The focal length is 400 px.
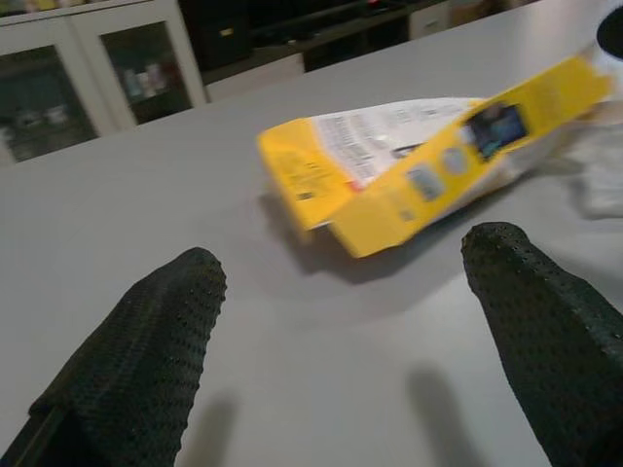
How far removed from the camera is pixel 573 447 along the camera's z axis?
62mm

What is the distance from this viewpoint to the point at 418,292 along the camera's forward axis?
0.182 m

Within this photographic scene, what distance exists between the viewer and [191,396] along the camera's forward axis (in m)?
0.081

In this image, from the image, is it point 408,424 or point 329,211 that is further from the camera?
point 329,211

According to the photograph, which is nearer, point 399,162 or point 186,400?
point 186,400

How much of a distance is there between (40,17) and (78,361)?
1287 mm

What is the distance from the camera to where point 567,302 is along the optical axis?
2.63 inches

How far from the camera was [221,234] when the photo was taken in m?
0.253

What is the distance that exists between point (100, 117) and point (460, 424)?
132.1 centimetres

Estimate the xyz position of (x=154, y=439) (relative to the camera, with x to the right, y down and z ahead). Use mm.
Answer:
(-26, 34, 65)

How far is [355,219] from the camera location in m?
0.185

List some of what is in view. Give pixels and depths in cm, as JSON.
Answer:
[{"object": "packet", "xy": [409, 157], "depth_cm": 19.5}]

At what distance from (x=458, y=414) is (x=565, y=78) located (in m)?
0.196

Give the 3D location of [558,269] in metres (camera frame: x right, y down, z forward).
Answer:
(0.047, 0.007, 0.075)

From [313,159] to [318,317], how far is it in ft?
0.341

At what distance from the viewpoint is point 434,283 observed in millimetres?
186

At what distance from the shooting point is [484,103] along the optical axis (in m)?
0.210

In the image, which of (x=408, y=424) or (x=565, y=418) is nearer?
(x=565, y=418)
